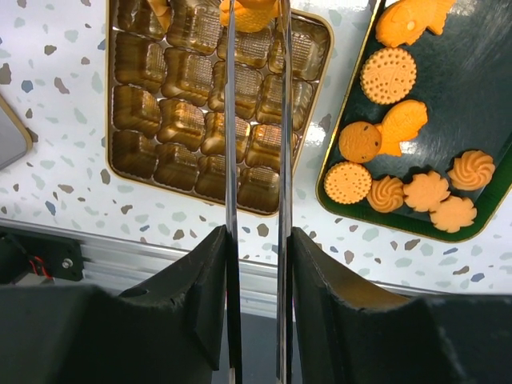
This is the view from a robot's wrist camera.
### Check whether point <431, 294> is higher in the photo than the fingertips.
no

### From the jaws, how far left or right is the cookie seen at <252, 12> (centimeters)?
left 0.6cm

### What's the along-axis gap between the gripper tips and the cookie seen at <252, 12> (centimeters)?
14.5cm

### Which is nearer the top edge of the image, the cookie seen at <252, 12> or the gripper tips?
the cookie seen at <252, 12>

